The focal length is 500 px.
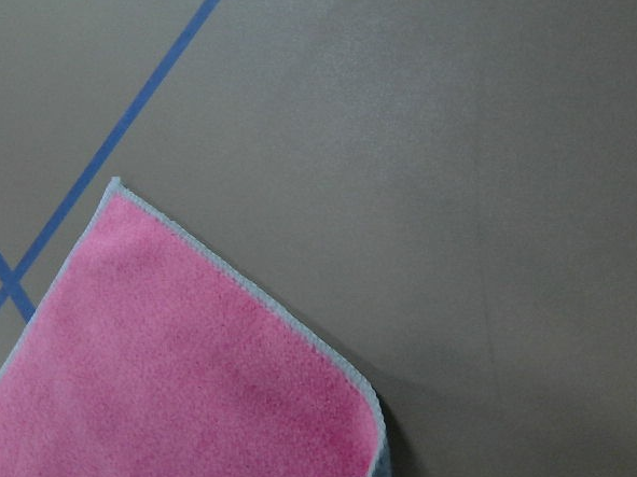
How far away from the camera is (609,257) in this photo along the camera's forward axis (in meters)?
0.17

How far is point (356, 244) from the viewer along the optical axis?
217 mm

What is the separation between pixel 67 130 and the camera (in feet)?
1.05

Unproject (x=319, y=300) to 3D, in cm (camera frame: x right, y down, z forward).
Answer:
(0.0, 2.7, 21.8)

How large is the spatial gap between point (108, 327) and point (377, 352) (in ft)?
0.48

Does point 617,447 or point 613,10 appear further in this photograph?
point 613,10

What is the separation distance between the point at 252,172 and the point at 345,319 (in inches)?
3.52

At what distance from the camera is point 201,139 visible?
270mm

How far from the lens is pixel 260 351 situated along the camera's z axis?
22.1cm

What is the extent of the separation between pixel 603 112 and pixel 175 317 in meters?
0.21

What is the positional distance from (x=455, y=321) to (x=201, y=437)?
4.87 inches

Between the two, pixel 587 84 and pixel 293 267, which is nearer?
pixel 587 84

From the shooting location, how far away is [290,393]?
8.28 inches

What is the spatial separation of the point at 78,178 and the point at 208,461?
0.619 ft

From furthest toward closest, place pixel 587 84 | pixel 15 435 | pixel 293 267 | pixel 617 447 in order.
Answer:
pixel 15 435 → pixel 293 267 → pixel 587 84 → pixel 617 447

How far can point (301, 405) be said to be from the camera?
0.21 m

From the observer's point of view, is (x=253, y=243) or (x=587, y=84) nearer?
(x=587, y=84)

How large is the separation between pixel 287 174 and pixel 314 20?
0.273 feet

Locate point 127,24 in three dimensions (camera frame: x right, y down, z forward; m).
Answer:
(-0.122, -0.137, 0.319)

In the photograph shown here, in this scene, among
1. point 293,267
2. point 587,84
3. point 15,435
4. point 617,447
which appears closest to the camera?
point 617,447

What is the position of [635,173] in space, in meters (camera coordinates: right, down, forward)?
(0.114, -0.023, 0.176)

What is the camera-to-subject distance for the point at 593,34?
7.61 inches

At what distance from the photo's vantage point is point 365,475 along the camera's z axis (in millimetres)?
188
